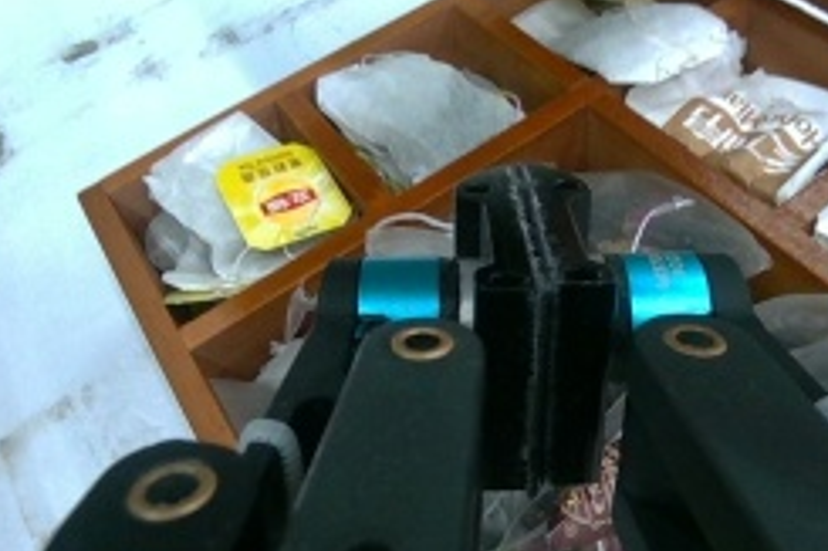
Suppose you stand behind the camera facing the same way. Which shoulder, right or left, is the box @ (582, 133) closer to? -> Right.
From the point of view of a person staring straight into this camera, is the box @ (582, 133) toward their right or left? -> Left.
